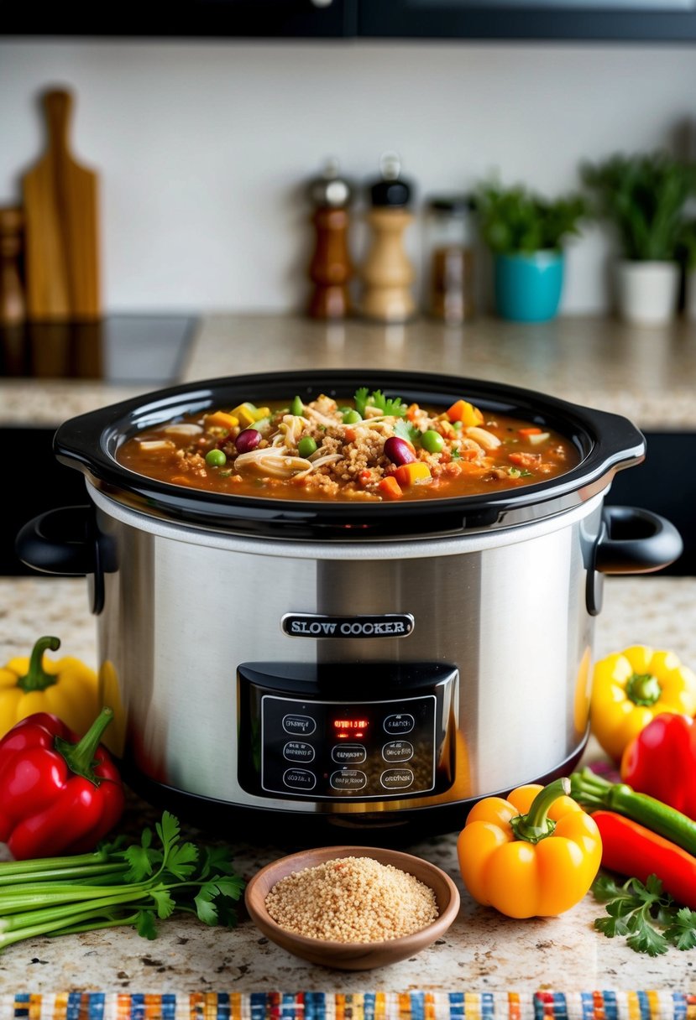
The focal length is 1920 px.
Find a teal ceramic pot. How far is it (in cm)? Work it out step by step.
Position in the image: (528, 286)
Edge pixels: (500, 315), (560, 252)
Size in the image = sqrt((560 - 500)^2 + (315 - 252)^2) = 87 px
Actual size: about 10.7 cm
Distance from the camera = focal length * actual size / size in the image = 1920 * 10.7 / 87 = 236.1 cm
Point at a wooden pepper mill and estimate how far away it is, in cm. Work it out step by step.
Position in the image: (389, 249)
Edge pixels: (387, 320), (391, 153)
Size in the image = sqrt((391 - 387)^2 + (320 - 153)^2) = 167 px
Actual size: about 20.4 cm
Distance from the camera = focal length * actual size / size in the image = 1920 * 20.4 / 167 = 234.5 cm
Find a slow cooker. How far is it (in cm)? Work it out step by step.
Position in the image: (344, 619)
Edge pixels: (28, 563), (676, 553)
Size in the image = sqrt((676 - 28)^2 + (563 - 553)^2) = 648 px
Actual size: about 39.0 cm
Distance from the camera = focal length * actual size / size in the image = 1920 * 39.0 / 648 = 115.6 cm
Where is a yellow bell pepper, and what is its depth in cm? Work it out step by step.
Position in the image: (530, 850)
Edge pixels: (459, 867), (599, 835)
Size in the image = sqrt((599 - 459)^2 + (867 - 835)^2) = 144 px
Actual size: about 8.4 cm
Distance from the camera = focal length * actual size / size in the image = 1920 * 8.4 / 144 = 112.0 cm
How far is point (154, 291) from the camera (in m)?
2.416
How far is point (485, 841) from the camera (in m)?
1.122
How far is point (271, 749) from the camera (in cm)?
115.0
